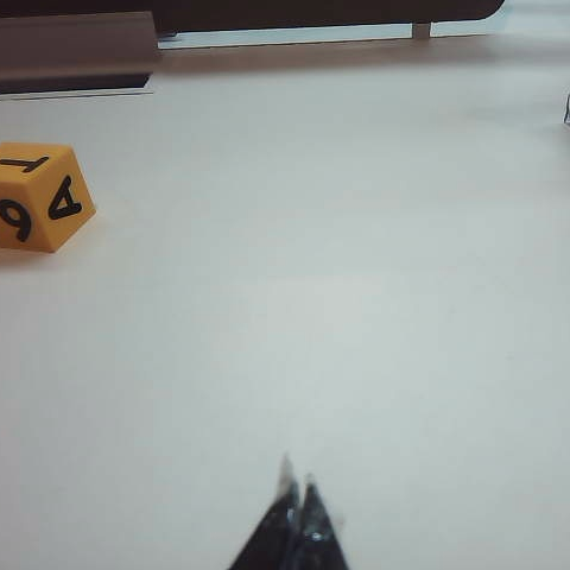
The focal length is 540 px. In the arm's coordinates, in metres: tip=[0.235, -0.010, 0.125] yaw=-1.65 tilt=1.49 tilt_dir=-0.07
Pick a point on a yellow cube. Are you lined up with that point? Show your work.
Yellow cube: pixel (27, 196)
Spot straight below the gripper: below the picture
Offset right in the picture ≈ -0.190 m
Offset up in the picture ≈ 0.230 m
Picture right, in the arm's axes = (cos(yaw), sin(yaw)) = (cos(-1.65), sin(-1.65)) = (-0.079, -0.997)
Picture up, in the arm's axes = (-sin(yaw), cos(yaw)) = (0.997, -0.079)
Move = offset right * picture right + offset up * picture up = -0.190 * (-0.079, -0.997) + 0.230 * (0.997, -0.079) = (0.244, 0.171) m
Goal = tip + move = (0.235, -0.010) + (0.244, 0.171) = (0.479, 0.161) m
Length of the move = sqrt(0.244^2 + 0.171^2) = 0.298 m
Lined up (within 0.02 m)? 0.298 >= 0.02, so no
